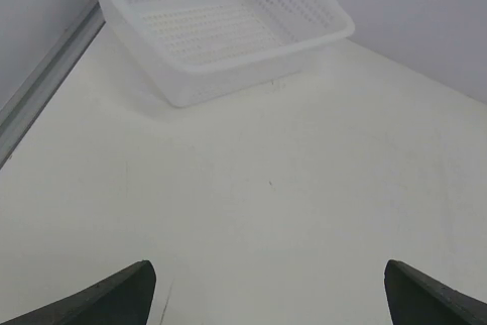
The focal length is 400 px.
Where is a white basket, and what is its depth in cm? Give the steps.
Pixel: (211, 34)
Endpoints: (121, 39), (338, 39)
Size in the image = 338 - 121 = 217 px
True size ~ 30.3 cm
Depth = focal length * true size / size in the image = 400 * 30.3 / 217 = 55.9 cm
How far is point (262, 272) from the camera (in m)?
0.454
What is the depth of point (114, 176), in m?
0.448
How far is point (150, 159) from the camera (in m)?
0.475
